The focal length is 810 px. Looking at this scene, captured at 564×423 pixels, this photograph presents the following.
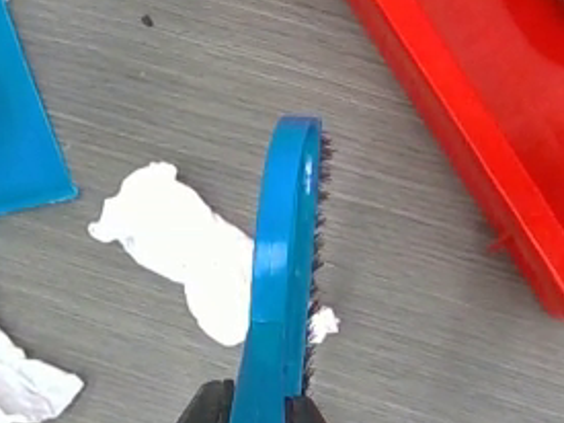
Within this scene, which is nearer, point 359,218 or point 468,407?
point 468,407

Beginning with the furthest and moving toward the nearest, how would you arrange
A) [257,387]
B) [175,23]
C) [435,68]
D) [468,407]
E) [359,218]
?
[175,23]
[359,218]
[468,407]
[435,68]
[257,387]

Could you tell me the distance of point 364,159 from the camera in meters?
0.38

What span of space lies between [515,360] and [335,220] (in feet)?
0.33

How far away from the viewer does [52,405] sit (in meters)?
0.34

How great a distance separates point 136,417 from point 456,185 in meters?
0.18

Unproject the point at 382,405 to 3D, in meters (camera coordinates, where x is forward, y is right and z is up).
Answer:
(0.346, 0.044, -0.085)

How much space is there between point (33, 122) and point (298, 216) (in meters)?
0.24

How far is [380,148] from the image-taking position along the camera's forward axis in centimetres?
37.7

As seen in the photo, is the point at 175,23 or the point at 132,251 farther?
the point at 175,23

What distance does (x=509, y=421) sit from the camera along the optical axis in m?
0.34

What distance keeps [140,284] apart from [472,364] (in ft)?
0.50

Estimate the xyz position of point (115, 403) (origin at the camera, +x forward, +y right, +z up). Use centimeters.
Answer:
(34.8, -7.4, -8.5)

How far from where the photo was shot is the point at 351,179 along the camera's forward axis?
0.37m

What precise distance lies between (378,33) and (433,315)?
5.16 inches

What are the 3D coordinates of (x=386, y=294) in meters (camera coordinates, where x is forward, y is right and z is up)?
(0.359, 0.047, -0.038)

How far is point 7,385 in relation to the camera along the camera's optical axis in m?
0.34

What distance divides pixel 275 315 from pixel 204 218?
0.21m

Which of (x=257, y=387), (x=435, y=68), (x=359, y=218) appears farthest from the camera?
(x=359, y=218)

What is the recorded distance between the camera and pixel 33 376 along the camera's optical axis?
1.132 ft

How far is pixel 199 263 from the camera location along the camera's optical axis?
14.22 inches

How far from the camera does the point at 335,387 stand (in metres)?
0.35

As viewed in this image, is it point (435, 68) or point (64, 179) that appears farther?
point (64, 179)
